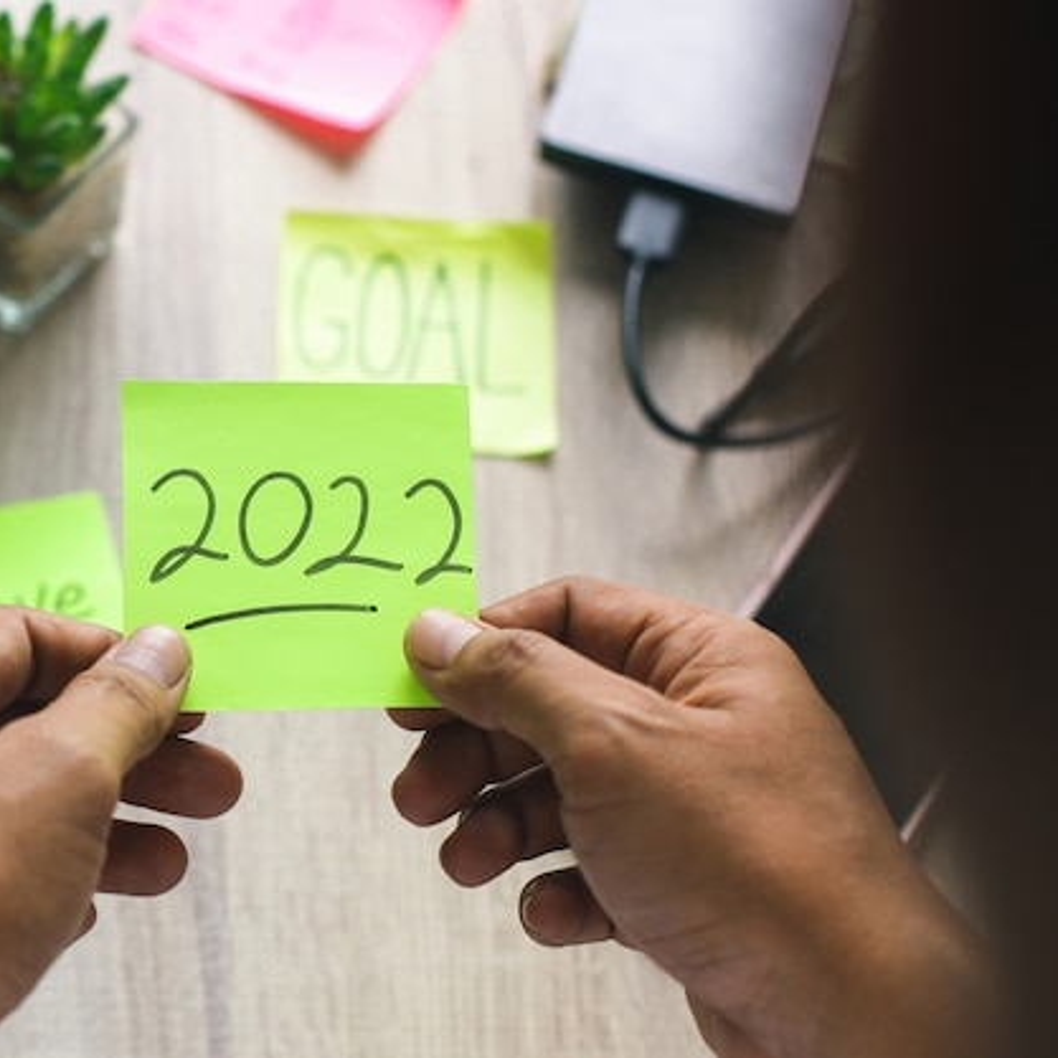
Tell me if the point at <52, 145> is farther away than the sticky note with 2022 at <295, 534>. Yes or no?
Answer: Yes
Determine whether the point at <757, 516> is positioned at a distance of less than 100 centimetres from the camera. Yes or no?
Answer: Yes
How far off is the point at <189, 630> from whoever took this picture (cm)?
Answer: 51.0 centimetres
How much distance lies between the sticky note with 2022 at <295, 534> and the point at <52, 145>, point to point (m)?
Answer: 0.146 metres
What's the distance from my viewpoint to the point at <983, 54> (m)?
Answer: 0.378 metres
